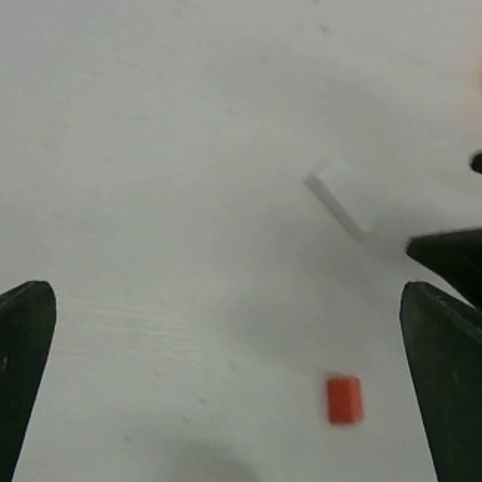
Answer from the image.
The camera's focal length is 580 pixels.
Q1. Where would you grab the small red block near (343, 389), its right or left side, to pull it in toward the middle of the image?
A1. left

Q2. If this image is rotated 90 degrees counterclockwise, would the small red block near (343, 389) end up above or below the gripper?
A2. above

